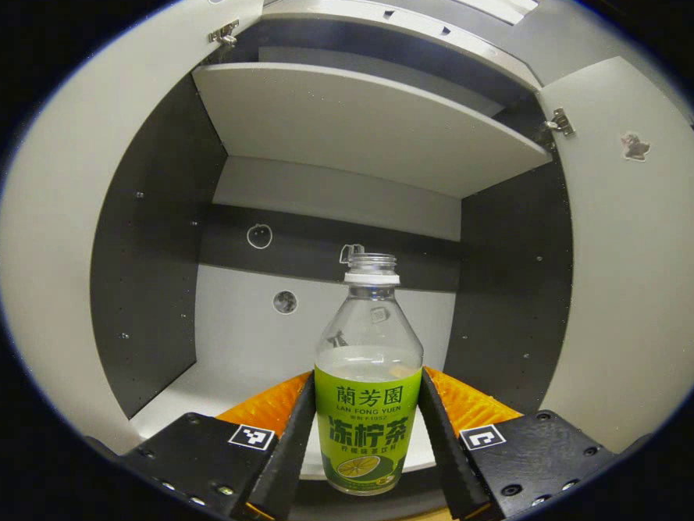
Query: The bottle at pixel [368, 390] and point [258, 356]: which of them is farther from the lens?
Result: It would be point [258, 356].
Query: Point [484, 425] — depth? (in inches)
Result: About 2.7 inches from the camera.
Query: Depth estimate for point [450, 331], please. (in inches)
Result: Point [450, 331] sits about 17.3 inches away.
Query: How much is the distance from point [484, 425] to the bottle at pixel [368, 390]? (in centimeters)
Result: 5.7 centimeters or so.
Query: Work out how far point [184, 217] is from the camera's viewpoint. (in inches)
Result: That's 11.2 inches.
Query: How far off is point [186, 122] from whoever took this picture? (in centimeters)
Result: 20.4 centimeters or so.
